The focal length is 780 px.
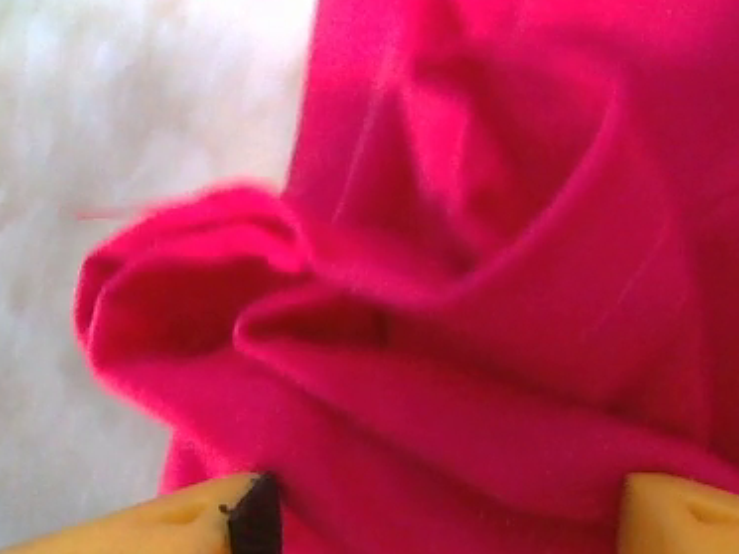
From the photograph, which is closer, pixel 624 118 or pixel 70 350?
pixel 624 118

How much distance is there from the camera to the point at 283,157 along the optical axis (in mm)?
168

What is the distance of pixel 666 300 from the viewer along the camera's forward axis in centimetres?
10.0

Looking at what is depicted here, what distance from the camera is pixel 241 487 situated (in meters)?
0.09

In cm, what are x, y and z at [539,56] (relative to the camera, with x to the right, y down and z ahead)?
(2.5, -3.3, 11.2)

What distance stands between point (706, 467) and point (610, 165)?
0.04 meters

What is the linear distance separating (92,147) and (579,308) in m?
0.16

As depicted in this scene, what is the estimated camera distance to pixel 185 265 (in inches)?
5.79

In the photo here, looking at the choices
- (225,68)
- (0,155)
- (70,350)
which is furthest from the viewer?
(0,155)

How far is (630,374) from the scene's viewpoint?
4.05 inches

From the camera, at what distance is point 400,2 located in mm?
134

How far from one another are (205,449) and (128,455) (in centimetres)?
8.2

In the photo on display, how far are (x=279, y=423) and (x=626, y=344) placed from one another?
0.168 ft

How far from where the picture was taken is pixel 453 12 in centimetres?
12.5

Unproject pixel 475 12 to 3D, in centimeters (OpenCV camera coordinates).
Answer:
(1.7, -4.2, 12.1)

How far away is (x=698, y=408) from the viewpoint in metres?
0.10

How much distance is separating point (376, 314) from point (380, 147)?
30 millimetres

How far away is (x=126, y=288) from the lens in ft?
0.49

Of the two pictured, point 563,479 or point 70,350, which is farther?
point 70,350

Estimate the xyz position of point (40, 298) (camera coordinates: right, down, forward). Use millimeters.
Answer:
(-92, 6, 229)

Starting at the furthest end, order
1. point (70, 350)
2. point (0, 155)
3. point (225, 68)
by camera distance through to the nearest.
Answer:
point (0, 155) → point (70, 350) → point (225, 68)

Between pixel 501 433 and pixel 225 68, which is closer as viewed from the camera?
pixel 501 433

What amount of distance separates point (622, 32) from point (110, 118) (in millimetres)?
151
